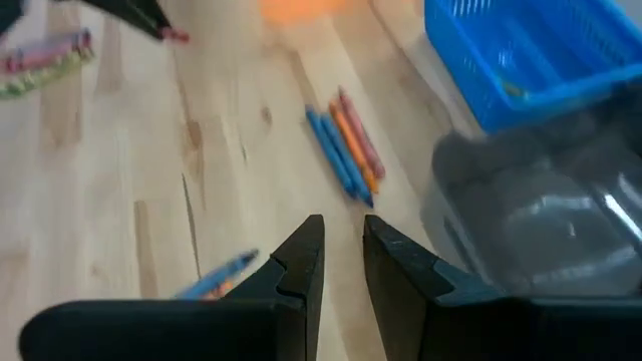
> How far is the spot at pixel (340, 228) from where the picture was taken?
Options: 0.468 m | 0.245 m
0.245 m
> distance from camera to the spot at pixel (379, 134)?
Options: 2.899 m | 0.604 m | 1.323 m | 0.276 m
0.276 m
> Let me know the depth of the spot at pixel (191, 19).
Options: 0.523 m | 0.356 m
0.356 m
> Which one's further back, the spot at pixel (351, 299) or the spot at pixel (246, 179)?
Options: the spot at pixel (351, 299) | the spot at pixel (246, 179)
the spot at pixel (246, 179)
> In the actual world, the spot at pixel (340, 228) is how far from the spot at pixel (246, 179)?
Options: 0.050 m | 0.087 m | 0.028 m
0.087 m
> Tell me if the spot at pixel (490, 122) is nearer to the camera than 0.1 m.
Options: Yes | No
No
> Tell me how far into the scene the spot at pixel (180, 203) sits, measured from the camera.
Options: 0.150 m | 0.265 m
0.265 m
